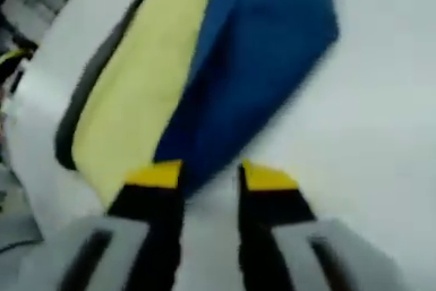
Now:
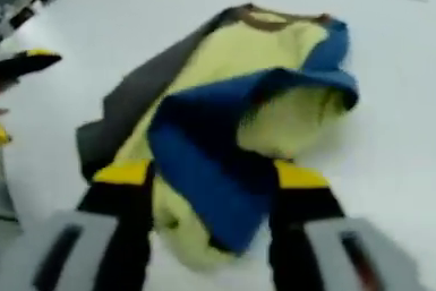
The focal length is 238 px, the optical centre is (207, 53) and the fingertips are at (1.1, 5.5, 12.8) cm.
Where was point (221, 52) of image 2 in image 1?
[153, 12]
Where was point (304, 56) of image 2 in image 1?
out of view
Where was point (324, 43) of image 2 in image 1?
out of view
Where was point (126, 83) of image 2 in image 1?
[84, 75]
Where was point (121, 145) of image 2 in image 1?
[75, 130]
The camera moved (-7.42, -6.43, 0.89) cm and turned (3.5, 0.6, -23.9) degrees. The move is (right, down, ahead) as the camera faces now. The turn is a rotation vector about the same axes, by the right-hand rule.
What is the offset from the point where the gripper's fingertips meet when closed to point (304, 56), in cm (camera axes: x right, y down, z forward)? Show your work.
Match in image 1: out of view, so can't triangulate
Depth by eye ≈ 25.0 cm
Right of the camera ≈ 10.8 cm
Down from the camera ≈ 0.3 cm
From the fingertips = (right, down, depth) - fingertips = (10.8, 0.3, 25.0) - (1.1, 5.5, 12.8) = (9.7, -5.2, 12.2) cm
Between the fingers? no
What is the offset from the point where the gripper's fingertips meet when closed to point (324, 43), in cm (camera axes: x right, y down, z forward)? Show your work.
Match in image 1: out of view, so can't triangulate
Depth by eye ≈ 23.7 cm
Right of the camera ≈ 12.8 cm
Down from the camera ≈ -1.1 cm
From the fingertips = (right, down, depth) - fingertips = (12.8, -1.1, 23.7) - (1.1, 5.5, 12.8) = (11.7, -6.6, 10.9) cm
Between the fingers? no
